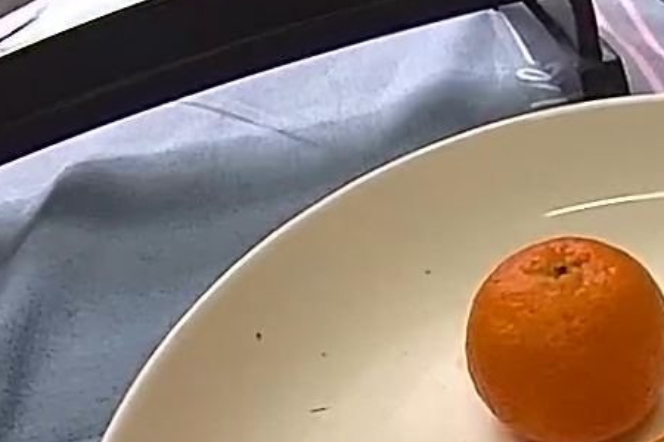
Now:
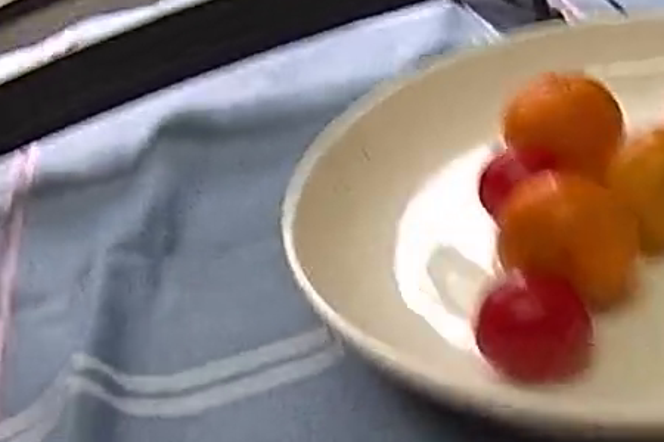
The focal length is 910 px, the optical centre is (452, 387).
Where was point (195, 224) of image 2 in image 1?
[45, 385]
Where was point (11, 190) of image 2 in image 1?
out of view
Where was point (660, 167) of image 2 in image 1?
out of view
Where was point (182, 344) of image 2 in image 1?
out of view
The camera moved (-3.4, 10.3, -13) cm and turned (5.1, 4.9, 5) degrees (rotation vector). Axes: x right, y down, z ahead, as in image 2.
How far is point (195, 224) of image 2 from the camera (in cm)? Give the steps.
Same point in image 1: (45, 385)
Lens distortion: too large to triangulate
Depth by eye ≈ 37.5 cm
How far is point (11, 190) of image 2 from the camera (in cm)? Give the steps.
Same point in image 1: out of view, so can't triangulate
Depth by eye ≈ 44.4 cm
